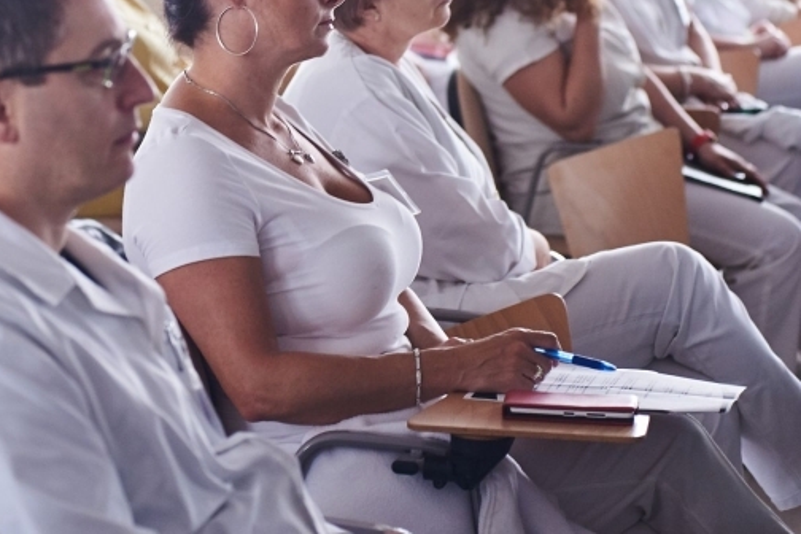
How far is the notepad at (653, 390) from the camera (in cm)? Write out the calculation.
Endpoints: (541, 381), (736, 399)
Physical size ≈ 25.5 cm
Apparent size = √((736 − 541)² + (399 − 381)²) = 196 px
Focal length ≈ 2820 px
Distance = focal length × physical size ÷ apparent size = 2820 × 25.5 ÷ 196 = 366.9 cm
